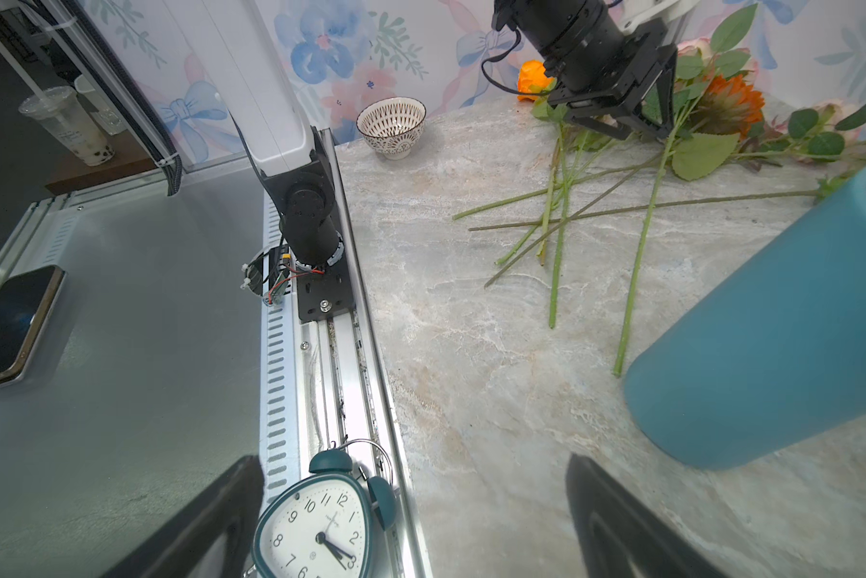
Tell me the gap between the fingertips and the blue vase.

8.2 inches

